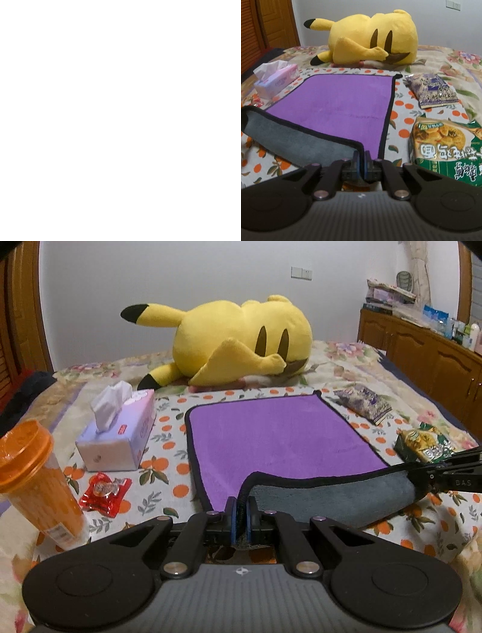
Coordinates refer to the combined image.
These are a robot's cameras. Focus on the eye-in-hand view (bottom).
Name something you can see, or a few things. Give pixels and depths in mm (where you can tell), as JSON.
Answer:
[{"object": "purple towel", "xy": [271, 434], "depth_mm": 352}, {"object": "red wrapper", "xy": [105, 489], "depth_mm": 238}, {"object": "tissue box", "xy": [118, 434], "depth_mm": 257}, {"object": "orange cup", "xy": [33, 476]}, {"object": "yellow plush toy", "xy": [241, 340]}, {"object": "wooden cabinet", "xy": [437, 362]}]

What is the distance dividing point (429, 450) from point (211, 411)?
391mm

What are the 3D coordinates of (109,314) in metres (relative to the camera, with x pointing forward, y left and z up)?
(1.122, 0.923, 0.926)

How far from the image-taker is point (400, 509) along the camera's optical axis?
0.234 meters

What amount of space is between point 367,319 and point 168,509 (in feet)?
6.421

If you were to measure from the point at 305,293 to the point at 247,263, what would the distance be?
48.3 cm

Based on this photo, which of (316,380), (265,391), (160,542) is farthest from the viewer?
(316,380)

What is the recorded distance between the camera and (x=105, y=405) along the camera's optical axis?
0.238 m

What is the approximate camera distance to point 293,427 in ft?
1.210

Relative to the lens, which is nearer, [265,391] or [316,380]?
[265,391]

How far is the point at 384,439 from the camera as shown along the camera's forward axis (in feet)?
1.170

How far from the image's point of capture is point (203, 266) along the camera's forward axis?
3.563 feet

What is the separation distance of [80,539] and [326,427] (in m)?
0.397

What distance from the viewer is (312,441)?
0.341 metres

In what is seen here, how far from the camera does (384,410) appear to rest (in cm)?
43.2

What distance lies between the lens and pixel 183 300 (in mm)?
1212

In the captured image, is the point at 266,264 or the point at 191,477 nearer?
the point at 191,477

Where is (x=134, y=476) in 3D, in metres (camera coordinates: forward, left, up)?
(0.276, 0.147, -0.035)
